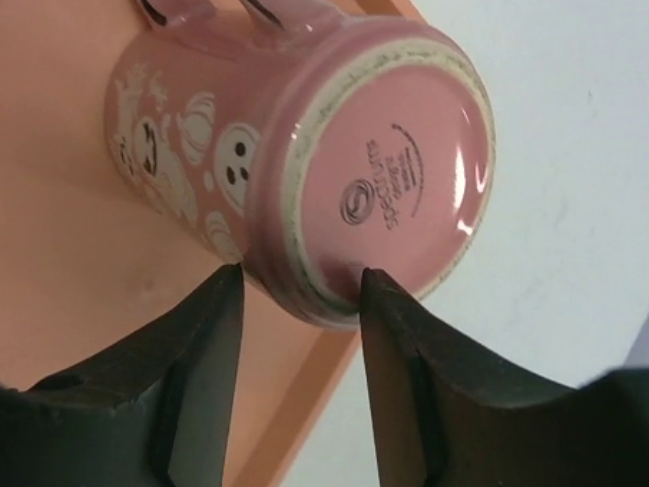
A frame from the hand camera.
hey which is further back, the surface at (x=225, y=275) or the surface at (x=12, y=9)
Answer: The surface at (x=12, y=9)
hey which is further back, the surface at (x=325, y=265) or the surface at (x=270, y=317)
Answer: The surface at (x=270, y=317)
hey which is further back, the surface at (x=515, y=280) or the surface at (x=93, y=141)
Answer: The surface at (x=515, y=280)
What distance separates the surface at (x=348, y=36) from the camera?
Answer: 125 mm
What is the Euclidean distance between the surface at (x=515, y=280) and the surface at (x=12, y=9)?
Answer: 371 mm
how far apart the surface at (x=270, y=317) and the surface at (x=325, y=265)
Answer: 157 mm
How much distance lies between the surface at (x=93, y=141) and the surface at (x=348, y=36), point to point?
Answer: 129 mm
